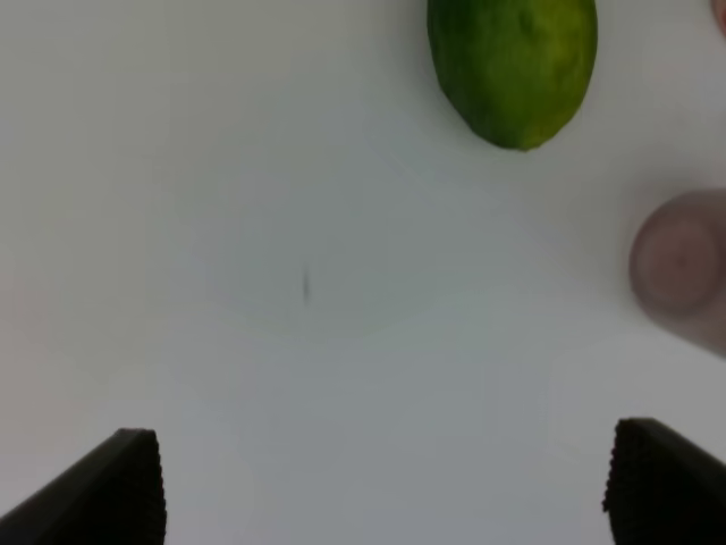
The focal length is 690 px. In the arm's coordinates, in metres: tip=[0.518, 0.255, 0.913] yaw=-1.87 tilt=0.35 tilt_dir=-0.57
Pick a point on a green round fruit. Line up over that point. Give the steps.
Green round fruit: at (513, 63)
Where the gripper would land: (335, 321)
Gap right in the image ~ 0.058 m
Gap up in the image ~ 0.096 m
Image right, in the arm's axes = (cos(yaw), sin(yaw)) = (cos(-1.87), sin(-1.87)) = (-0.295, -0.956)
Image up, in the arm's axes = (-sin(yaw), cos(yaw)) = (0.956, -0.295)
Move = gap right * image right + gap up * image up = 0.058 * (-0.295, -0.956) + 0.096 * (0.956, -0.295) = (0.075, -0.084) m
Goal = tip + move = (0.518, 0.255) + (0.075, -0.084) = (0.593, 0.171) m
Length of the move = sqrt(0.075**2 + (-0.084)**2) = 0.113 m
Lined up before the move (within 0.02 m)? 0.113 >= 0.02, so no
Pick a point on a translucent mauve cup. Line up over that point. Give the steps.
Translucent mauve cup: at (681, 267)
Where the gripper would land: (335, 321)
Gap right in the image ~ 0.131 m
Gap up in the image ~ 0.025 m
Image right, in the arm's axes = (cos(yaw), sin(yaw)) = (cos(-1.87), sin(-1.87)) = (-0.295, -0.956)
Image up, in the arm's axes = (-sin(yaw), cos(yaw)) = (0.956, -0.295)
Move = gap right * image right + gap up * image up = 0.131 * (-0.295, -0.956) + 0.025 * (0.956, -0.295) = (-0.015, -0.133) m
Goal = tip + move = (0.518, 0.255) + (-0.015, -0.133) = (0.503, 0.122) m
Length of the move = sqrt((-0.015)**2 + (-0.133)**2) = 0.134 m
Lined up before the move (within 0.02 m)? 0.134 >= 0.02, so no
